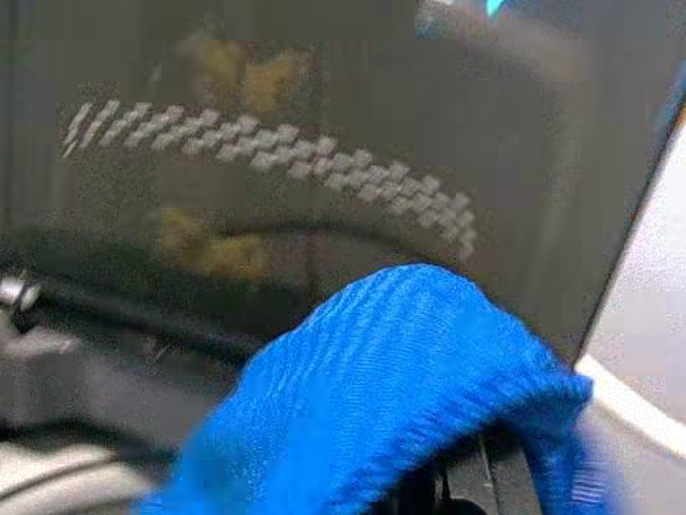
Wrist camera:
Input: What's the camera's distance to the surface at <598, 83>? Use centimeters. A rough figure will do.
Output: 25
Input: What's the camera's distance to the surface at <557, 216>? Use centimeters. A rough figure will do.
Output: 28
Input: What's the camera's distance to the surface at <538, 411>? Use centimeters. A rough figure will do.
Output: 7
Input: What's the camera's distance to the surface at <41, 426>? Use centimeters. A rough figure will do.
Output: 37
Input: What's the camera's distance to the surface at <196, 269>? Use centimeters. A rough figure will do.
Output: 34
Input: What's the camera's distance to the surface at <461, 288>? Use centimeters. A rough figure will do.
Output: 9
